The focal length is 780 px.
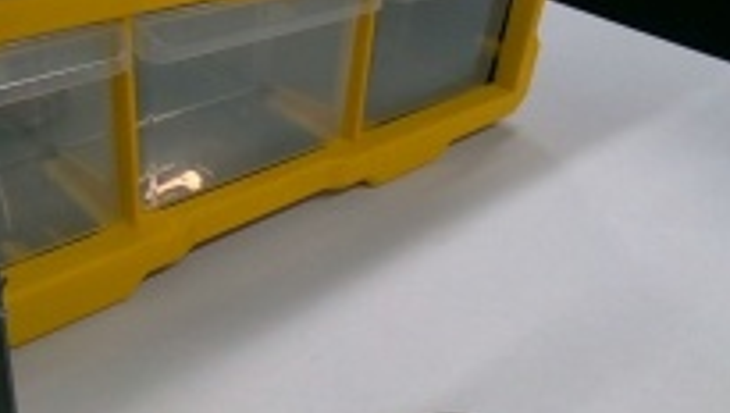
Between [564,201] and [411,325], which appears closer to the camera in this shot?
[411,325]

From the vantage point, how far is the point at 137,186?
283 mm

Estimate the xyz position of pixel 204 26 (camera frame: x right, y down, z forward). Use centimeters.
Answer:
(-5.6, -6.2, 26.9)

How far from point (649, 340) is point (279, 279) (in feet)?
0.494

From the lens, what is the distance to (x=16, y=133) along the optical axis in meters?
0.244

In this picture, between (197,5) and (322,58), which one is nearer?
(197,5)

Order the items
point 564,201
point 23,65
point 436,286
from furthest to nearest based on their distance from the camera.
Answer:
point 564,201, point 436,286, point 23,65

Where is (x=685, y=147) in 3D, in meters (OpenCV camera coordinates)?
(0.185, -0.034, 0.470)

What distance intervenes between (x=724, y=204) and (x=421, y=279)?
0.187 m

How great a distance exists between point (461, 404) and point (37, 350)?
0.152 m

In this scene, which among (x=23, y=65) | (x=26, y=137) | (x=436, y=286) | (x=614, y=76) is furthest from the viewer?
(x=614, y=76)

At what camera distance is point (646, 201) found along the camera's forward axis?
0.411m

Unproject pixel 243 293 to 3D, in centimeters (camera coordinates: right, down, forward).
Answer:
(-4.9, 3.5, 30.8)

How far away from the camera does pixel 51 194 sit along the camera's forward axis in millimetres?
264

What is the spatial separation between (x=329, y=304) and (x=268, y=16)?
4.48 inches

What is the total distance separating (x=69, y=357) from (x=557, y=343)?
0.185 m

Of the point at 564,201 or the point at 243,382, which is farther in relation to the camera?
the point at 564,201

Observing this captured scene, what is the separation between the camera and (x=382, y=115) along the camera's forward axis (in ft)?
1.280

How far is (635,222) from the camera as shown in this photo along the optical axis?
0.392 meters

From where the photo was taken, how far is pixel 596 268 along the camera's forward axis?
0.354 metres

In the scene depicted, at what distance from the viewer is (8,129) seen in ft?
0.790

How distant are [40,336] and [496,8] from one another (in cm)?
28.7

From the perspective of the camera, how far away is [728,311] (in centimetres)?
33.9
